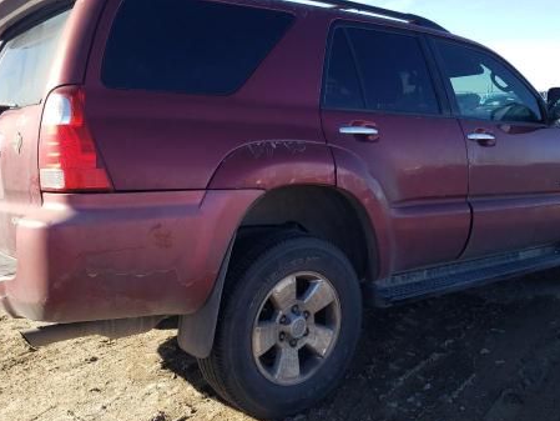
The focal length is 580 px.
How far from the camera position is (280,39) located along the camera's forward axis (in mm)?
2906

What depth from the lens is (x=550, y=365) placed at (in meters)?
3.34

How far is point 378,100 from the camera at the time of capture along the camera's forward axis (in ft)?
10.7

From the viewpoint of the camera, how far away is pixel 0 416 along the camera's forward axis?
286 centimetres

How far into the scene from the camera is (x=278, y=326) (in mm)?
2772

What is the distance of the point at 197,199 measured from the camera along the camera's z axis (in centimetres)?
245

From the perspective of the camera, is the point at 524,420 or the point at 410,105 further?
the point at 410,105

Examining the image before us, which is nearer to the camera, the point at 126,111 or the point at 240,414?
the point at 126,111

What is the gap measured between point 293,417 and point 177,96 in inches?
63.6

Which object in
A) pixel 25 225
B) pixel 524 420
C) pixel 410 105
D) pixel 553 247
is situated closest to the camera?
pixel 25 225

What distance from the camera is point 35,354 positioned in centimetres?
356

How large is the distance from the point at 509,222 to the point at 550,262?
1.91 feet

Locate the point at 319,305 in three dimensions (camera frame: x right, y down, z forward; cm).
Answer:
(20, 47, 288)

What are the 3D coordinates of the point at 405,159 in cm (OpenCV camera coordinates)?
(71, -29, 321)

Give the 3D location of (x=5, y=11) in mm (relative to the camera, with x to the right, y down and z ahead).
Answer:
(-1466, -1063, 3112)

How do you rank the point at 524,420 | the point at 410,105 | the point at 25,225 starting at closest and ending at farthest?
1. the point at 25,225
2. the point at 524,420
3. the point at 410,105

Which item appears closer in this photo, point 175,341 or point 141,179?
point 141,179

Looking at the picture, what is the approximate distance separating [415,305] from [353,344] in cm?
146

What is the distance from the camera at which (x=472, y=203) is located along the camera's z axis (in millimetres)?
3603

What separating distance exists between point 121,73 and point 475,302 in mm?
3207

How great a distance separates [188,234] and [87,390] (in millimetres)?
1232

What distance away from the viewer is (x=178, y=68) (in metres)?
2.54

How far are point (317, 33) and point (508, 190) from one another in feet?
5.71
